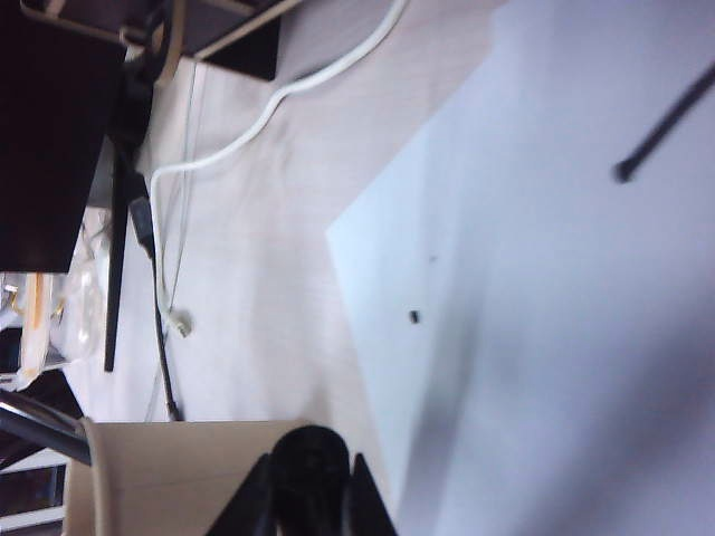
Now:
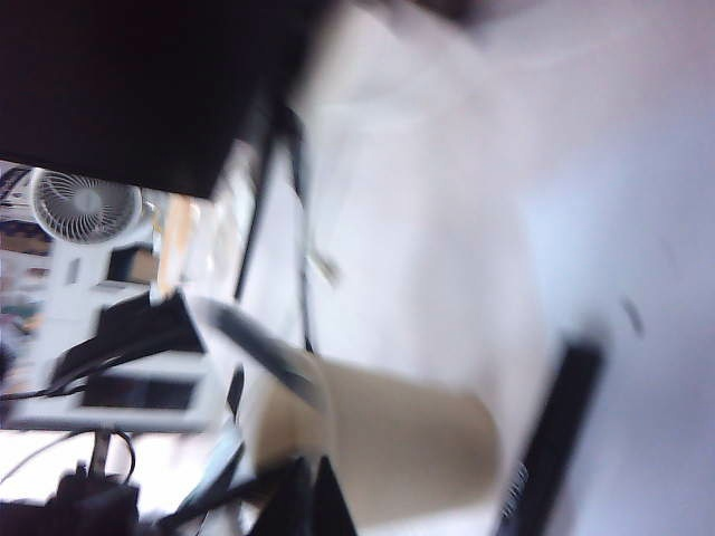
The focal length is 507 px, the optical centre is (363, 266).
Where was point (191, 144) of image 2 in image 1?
[26, 215]
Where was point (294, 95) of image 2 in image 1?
[134, 149]
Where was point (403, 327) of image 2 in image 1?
[251, 366]
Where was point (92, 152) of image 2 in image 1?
out of view
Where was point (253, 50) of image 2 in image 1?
[69, 111]
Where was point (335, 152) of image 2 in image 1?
[175, 201]
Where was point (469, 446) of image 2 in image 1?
hidden
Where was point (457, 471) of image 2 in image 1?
hidden
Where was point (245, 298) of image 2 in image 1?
[117, 367]
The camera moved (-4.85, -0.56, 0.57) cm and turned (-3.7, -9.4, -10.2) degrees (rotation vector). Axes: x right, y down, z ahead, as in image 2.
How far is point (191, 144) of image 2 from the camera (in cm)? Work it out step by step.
Match in image 1: (26, 215)
Lens distortion: small
With the camera's turn undone = (26, 215) rotated by (3.7, 9.4, 10.2) degrees = (147, 140)
Shift in x = 147 - 191 = -44 px
Pixels from centre = 147 - 363 = -216 px
Depth = (focal length · move right - pixels from centre · move ahead) / shift = (507 · (-4.85) - (-216) · 0.57) / (-44) = (-2458.95 - (-123.12)) / (-44) = -2335.83 / (-44) = 53.1 cm
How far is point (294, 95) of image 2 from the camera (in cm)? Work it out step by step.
Match in image 1: (134, 149)
Lens distortion: small
With the camera's turn undone = (134, 149) rotated by (3.7, 9.4, 10.2) degrees = (250, 91)
Shift in x = 250 - 294 = -44 px
Pixels from centre = 250 - 363 = -113 px
Depth = (focal length · move right - pixels from centre · move ahead) / shift = (507 · (-4.85) - (-113) · 0.57) / (-44) = (-2458.95 - (-64.41)) / (-44) = -2394.54 / (-44) = 54.4 cm
